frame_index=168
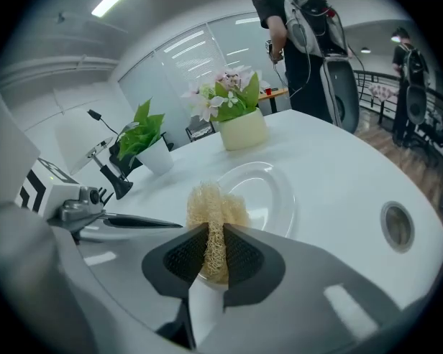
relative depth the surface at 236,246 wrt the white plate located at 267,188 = -6 cm
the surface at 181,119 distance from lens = 196 cm
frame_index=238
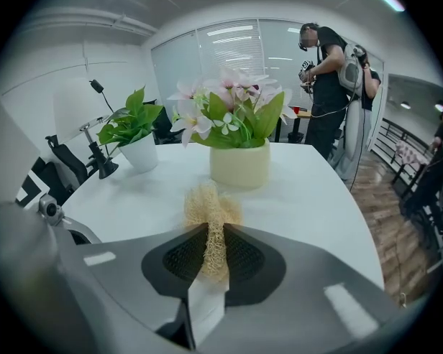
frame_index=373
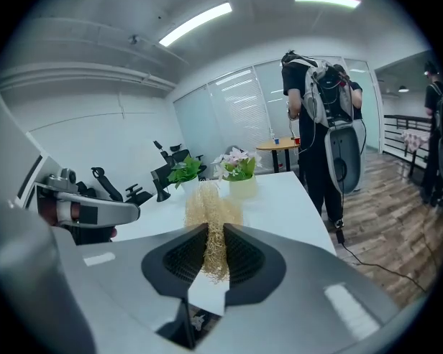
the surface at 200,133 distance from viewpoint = 255 cm
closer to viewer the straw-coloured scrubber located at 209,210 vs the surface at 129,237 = The straw-coloured scrubber located at 209,210
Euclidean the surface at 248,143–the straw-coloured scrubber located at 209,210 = 236 cm
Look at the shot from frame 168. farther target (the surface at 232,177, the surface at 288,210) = The surface at 232,177
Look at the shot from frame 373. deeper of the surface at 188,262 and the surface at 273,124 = The surface at 273,124
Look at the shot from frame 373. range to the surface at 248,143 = 226 cm
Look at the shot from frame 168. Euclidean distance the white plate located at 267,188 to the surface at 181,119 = 235 cm
